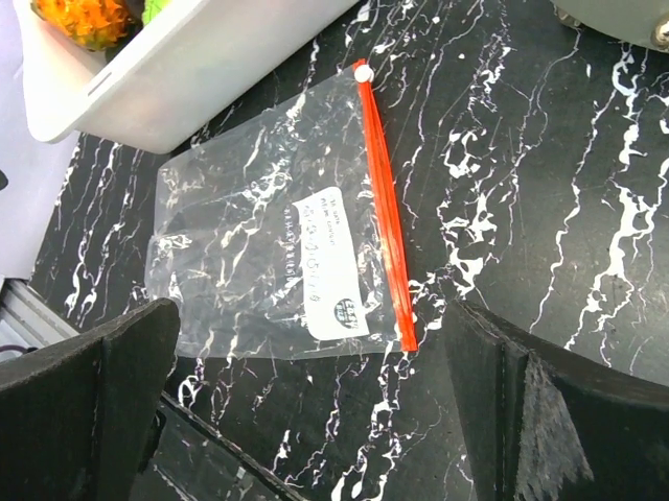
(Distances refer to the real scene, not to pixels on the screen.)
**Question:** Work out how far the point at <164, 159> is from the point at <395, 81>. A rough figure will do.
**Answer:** around 308 mm

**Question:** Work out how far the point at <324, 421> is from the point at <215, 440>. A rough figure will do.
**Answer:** around 132 mm

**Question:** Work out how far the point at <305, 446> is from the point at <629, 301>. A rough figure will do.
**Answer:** around 284 mm

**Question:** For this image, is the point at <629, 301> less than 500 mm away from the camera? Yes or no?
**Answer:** yes

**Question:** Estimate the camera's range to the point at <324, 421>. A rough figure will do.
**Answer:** around 399 mm

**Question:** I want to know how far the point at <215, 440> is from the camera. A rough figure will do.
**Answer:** around 456 mm

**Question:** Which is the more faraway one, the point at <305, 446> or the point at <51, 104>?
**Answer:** the point at <51, 104>

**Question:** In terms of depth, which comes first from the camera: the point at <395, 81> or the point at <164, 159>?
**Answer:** the point at <395, 81>

